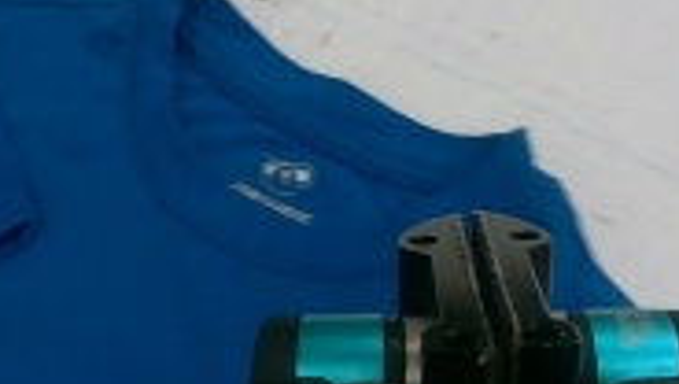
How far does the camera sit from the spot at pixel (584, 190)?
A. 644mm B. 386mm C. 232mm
C. 232mm
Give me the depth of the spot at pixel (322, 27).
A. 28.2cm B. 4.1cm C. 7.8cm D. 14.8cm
A. 28.2cm
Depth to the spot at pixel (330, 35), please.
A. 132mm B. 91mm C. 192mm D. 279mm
D. 279mm
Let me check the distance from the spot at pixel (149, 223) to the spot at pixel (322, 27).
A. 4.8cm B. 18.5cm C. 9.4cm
C. 9.4cm
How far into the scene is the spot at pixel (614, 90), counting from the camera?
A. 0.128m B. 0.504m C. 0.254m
C. 0.254m
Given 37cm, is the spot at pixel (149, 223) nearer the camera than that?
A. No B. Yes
B. Yes
